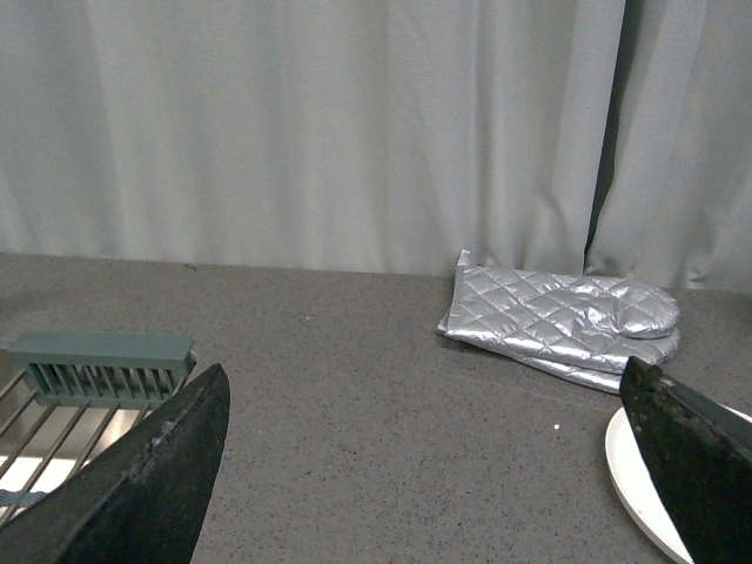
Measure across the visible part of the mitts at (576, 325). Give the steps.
Real size ≈ 25.1 cm
Endpoints: (452, 294), (676, 350)
Size in the image = √((676 - 452)² + (350 - 294)²) = 231 px
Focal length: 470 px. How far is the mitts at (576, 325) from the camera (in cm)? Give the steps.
Distance = focal length · real size / size in the image = 470 · 25.1 / 231 = 51.1 cm
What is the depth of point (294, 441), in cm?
41.8
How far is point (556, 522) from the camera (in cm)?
36.1
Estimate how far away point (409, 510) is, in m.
0.364
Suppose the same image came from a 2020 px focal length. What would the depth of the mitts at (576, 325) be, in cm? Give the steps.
Distance = focal length · real size / size in the image = 2020 · 25.1 / 231 = 219.5 cm
